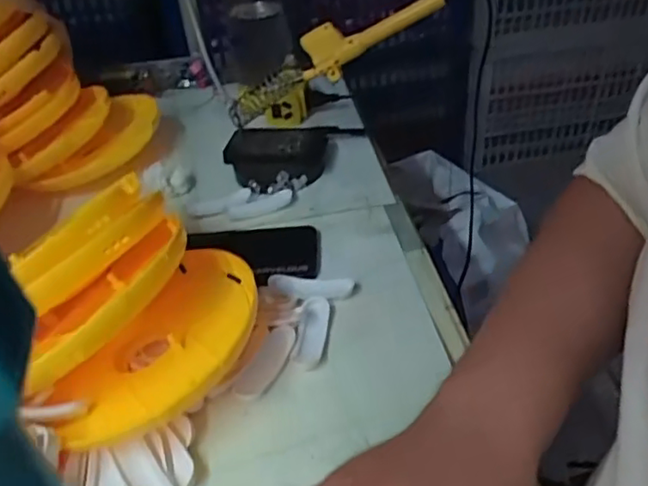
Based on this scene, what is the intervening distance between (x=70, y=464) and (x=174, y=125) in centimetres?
49.8

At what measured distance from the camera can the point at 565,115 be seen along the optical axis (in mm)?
1785

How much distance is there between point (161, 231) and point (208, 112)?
0.37m

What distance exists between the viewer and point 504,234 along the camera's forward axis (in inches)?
39.74

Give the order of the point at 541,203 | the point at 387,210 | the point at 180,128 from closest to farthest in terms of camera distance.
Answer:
the point at 387,210 < the point at 180,128 < the point at 541,203

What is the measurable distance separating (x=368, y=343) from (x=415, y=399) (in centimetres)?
6.1

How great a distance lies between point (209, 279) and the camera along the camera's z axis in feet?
1.64

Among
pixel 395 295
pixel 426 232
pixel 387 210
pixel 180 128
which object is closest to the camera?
pixel 395 295

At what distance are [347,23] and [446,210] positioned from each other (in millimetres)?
649

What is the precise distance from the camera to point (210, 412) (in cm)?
42.2

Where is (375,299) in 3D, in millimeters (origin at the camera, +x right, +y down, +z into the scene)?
(43, 47, 509)

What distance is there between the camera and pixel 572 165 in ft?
6.14

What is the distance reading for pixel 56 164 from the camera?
65.1 centimetres

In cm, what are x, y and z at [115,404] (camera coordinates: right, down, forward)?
(-14.0, 10.9, 41.6)

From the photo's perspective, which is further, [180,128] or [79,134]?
[180,128]

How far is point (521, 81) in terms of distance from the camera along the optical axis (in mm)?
1688

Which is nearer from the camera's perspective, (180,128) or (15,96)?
(15,96)

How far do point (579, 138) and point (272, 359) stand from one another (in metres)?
1.63

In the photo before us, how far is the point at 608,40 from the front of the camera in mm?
1659

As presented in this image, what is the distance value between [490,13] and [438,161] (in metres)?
0.68

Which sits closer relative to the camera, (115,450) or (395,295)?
(115,450)

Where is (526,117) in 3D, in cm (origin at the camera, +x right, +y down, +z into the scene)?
(57.6, -35.8, 175.7)

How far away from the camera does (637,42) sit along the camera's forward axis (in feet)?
5.50
